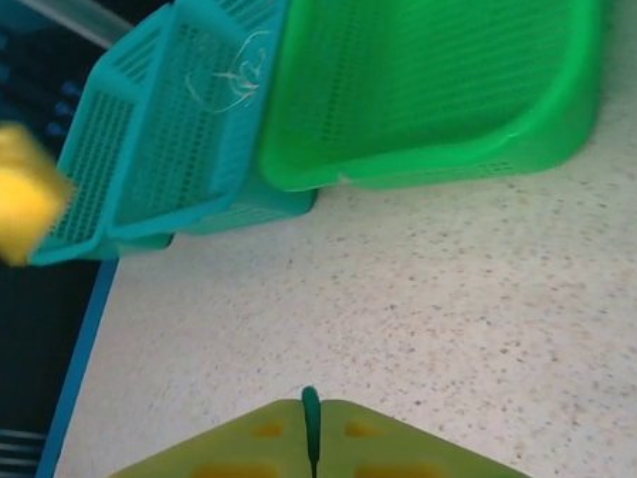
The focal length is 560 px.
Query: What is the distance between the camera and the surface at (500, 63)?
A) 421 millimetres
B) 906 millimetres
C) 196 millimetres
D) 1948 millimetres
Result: A) 421 millimetres
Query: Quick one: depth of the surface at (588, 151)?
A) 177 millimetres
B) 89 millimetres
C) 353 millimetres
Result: C) 353 millimetres
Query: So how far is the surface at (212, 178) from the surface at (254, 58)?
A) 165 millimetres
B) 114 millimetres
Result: A) 165 millimetres
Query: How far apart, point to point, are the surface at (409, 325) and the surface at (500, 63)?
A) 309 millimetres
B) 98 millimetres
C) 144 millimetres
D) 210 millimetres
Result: D) 210 millimetres
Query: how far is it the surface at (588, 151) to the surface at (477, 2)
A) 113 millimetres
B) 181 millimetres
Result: B) 181 millimetres
